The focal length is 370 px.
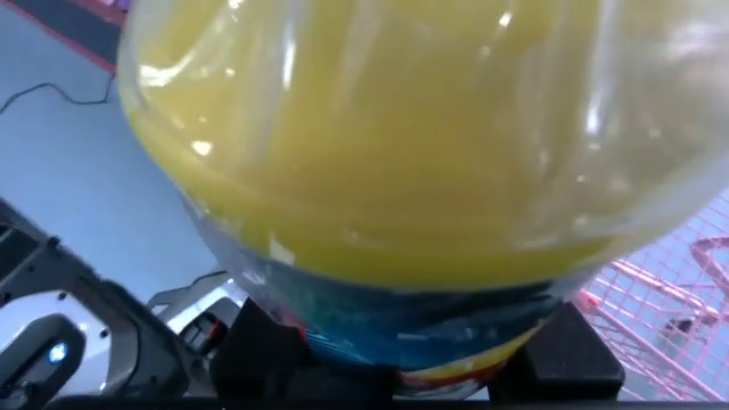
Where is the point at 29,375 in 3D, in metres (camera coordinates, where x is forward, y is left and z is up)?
(0.352, 0.311, -0.160)

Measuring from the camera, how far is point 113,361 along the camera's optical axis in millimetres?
361

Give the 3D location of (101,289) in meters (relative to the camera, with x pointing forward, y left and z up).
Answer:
(0.383, 0.266, -0.088)

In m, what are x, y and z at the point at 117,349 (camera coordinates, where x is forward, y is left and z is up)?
(0.367, 0.239, -0.142)

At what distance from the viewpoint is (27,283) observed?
0.38m

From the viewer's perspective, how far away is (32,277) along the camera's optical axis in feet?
1.24

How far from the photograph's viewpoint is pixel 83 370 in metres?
0.35

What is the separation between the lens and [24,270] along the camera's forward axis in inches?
14.86

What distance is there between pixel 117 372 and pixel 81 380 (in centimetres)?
3.1

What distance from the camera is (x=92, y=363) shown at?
35.8cm

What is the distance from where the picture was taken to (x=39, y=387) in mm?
353

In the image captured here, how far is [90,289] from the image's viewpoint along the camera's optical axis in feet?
1.27

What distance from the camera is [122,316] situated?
38.2cm
